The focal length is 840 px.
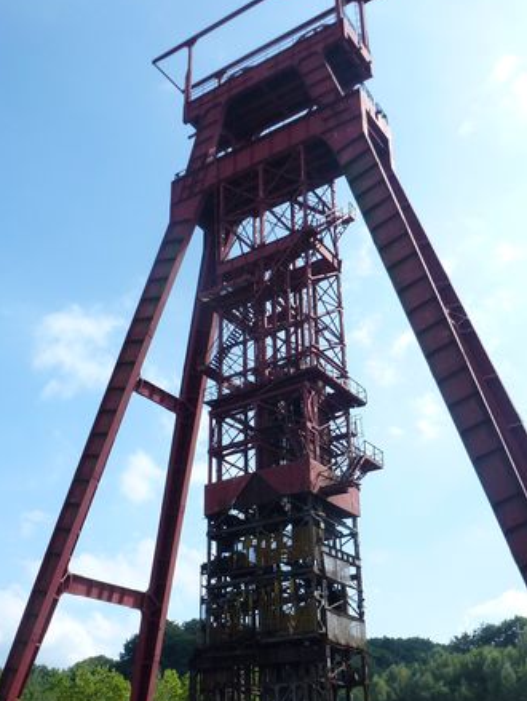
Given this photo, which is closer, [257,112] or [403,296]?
[403,296]

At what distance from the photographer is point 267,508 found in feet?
90.3

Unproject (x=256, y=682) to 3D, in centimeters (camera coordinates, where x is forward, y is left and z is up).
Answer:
(2751, 24, -1122)

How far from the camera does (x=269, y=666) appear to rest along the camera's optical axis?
82.8 ft

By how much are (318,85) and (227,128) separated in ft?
19.6

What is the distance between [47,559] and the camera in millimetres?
25462

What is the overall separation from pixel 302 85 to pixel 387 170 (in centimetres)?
616

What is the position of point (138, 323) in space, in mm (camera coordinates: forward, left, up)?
(29255, 4377, 936)

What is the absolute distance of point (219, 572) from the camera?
90.1ft

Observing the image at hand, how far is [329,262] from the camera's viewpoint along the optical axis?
30.5m

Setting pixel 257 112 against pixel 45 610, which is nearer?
pixel 45 610

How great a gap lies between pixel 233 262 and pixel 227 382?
14.5 ft

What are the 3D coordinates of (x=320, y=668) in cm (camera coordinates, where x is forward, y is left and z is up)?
(2427, -169, -945)

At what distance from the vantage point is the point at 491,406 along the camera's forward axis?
2177 centimetres

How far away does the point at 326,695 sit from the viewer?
23818mm

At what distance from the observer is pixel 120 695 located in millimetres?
58305

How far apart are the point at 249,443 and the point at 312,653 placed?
25.1ft

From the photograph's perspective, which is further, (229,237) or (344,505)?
(229,237)

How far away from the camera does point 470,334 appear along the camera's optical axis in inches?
909

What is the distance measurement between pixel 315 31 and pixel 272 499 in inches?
658

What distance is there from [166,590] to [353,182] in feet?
47.9
